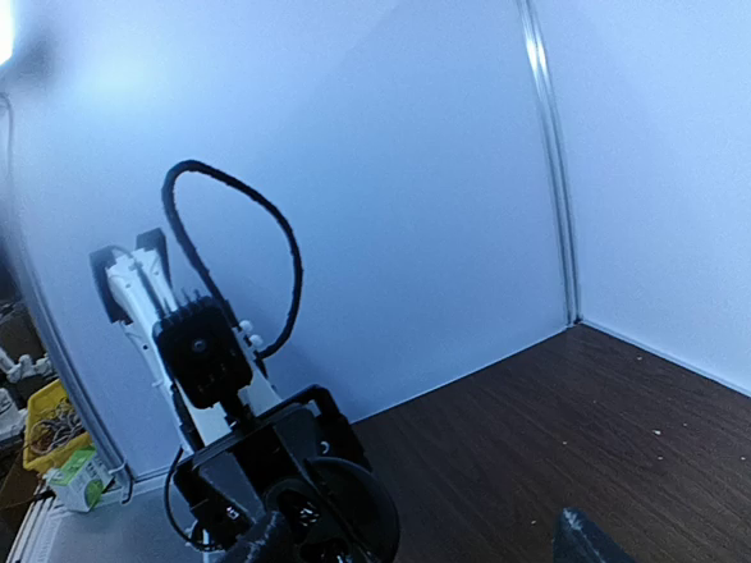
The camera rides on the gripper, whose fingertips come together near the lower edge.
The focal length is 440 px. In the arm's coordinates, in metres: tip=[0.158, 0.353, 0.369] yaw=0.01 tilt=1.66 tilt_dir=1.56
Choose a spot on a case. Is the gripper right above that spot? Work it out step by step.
Case: at (334, 529)
Where the gripper would land: below the picture
Error right in the picture ≈ -0.039 m
Error up in the picture ≈ 0.035 m
Picture right, in the arm's axes = (cos(yaw), sin(yaw)) = (cos(0.01), sin(0.01)) = (1.000, 0.010)
Picture up, in the arm's axes = (-sin(yaw), cos(yaw)) = (-0.010, 1.000)
Move = error right × picture right + error up × picture up = -0.039 × (1.000, 0.010) + 0.035 × (-0.010, 1.000) = (-0.039, 0.035) m
Target = tip + move = (0.158, 0.353) + (-0.039, 0.035) = (0.119, 0.388) m
Length of the move = √((-0.039)² + 0.035²) = 0.052 m
Lined up (within 0.02 m)? 0.052 ≥ 0.02, so no
